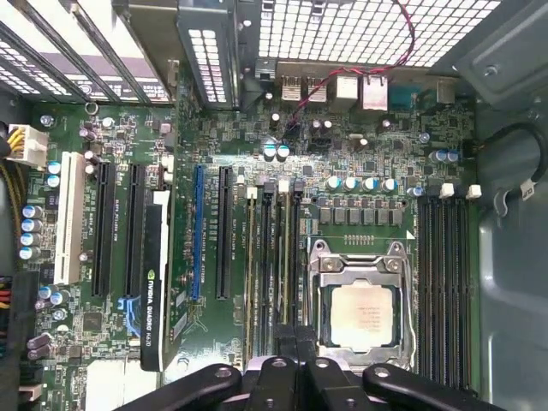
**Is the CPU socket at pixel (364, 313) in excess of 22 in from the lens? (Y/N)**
N

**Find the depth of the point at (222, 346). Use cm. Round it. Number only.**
23

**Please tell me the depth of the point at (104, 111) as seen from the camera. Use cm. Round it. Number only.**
24

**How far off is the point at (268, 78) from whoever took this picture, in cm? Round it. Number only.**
22

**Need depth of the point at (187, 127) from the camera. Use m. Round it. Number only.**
0.19

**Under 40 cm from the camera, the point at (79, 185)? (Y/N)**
Y

